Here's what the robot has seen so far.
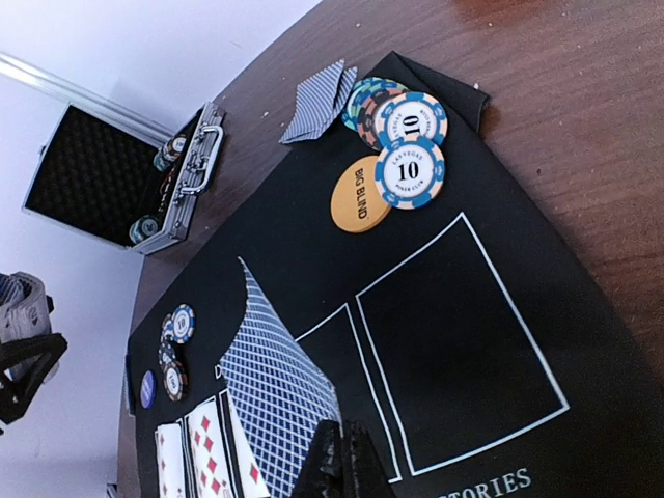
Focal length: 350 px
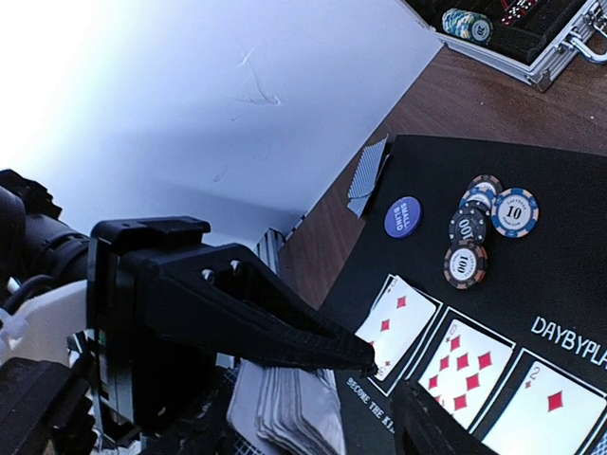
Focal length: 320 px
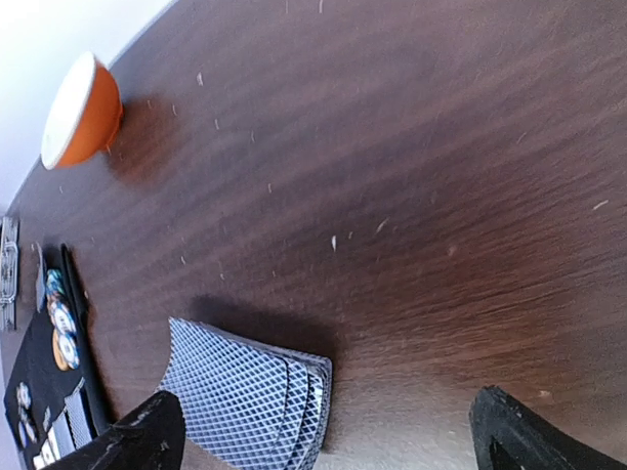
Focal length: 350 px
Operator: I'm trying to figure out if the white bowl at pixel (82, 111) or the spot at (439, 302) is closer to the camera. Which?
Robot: spot at (439, 302)
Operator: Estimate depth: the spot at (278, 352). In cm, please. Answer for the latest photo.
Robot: 15.1
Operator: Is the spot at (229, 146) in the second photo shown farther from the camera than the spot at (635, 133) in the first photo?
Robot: yes
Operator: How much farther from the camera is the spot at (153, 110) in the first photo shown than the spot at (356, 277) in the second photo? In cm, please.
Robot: 26.8
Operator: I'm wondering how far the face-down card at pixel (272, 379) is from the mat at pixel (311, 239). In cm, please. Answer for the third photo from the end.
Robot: 12.4
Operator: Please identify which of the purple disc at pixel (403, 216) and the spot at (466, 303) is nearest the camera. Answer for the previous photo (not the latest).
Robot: spot at (466, 303)
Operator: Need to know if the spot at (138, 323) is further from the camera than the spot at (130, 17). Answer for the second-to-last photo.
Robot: no
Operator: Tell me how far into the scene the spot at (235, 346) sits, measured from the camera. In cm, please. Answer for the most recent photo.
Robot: 15.7
